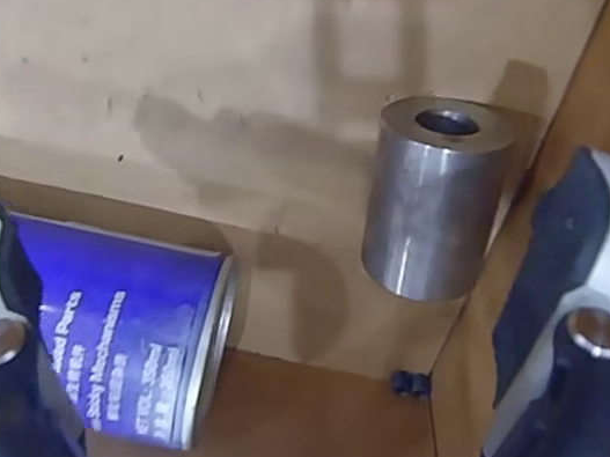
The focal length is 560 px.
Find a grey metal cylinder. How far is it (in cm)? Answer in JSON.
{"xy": [438, 196], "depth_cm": 15.1}
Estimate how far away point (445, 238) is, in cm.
15.7
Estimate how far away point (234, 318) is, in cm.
22.7
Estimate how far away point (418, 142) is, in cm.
14.7
